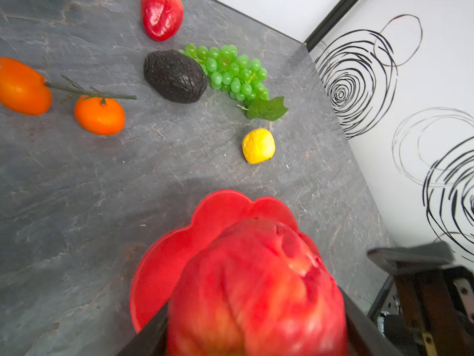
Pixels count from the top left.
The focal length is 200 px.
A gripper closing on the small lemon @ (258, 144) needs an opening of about 0.052m.
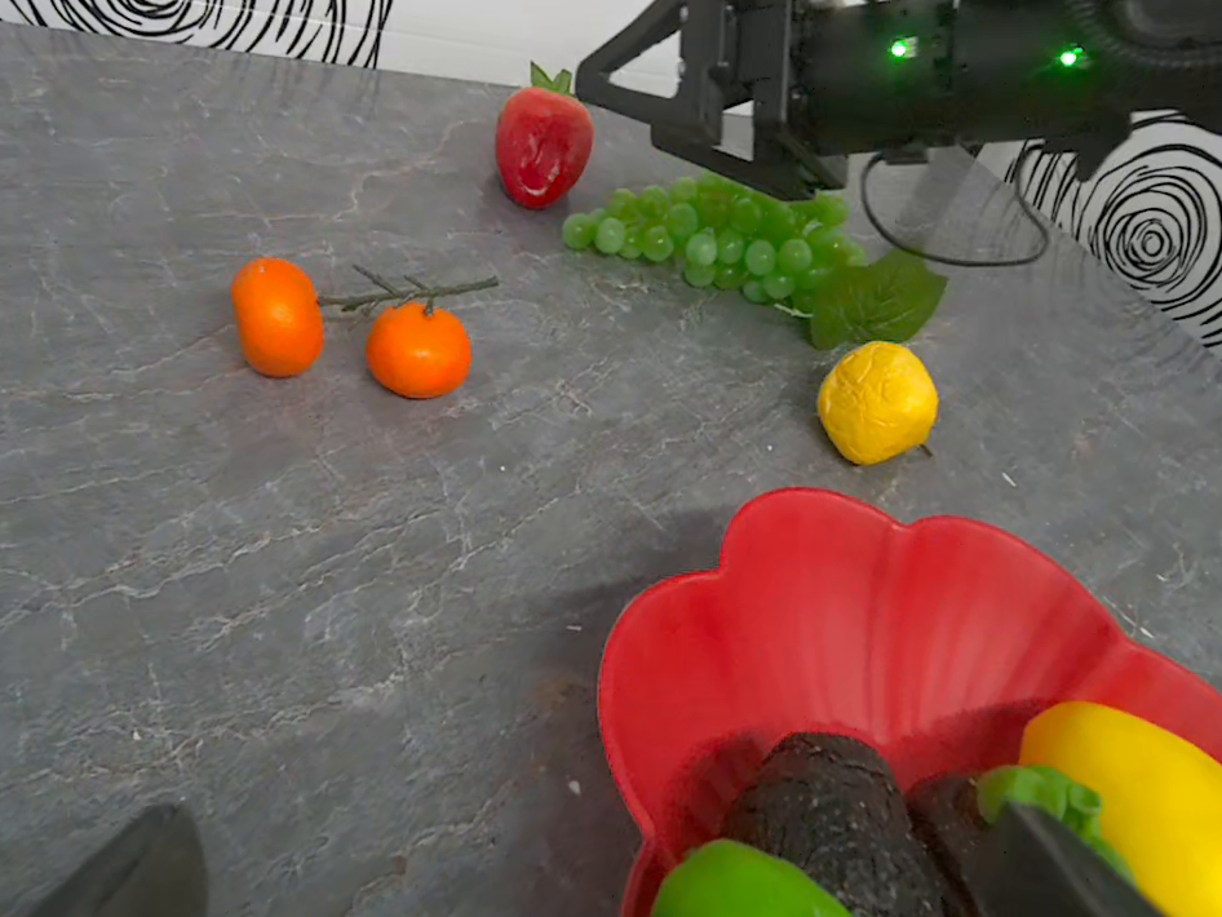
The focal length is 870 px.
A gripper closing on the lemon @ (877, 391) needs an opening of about 0.053m.
